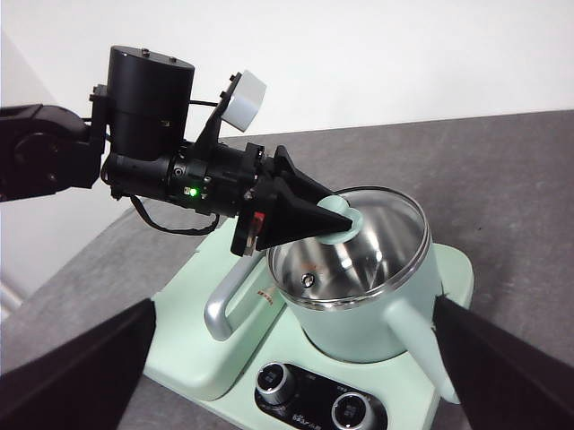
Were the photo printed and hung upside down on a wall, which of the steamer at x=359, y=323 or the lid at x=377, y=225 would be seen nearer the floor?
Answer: the lid
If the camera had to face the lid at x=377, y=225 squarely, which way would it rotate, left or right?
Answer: right
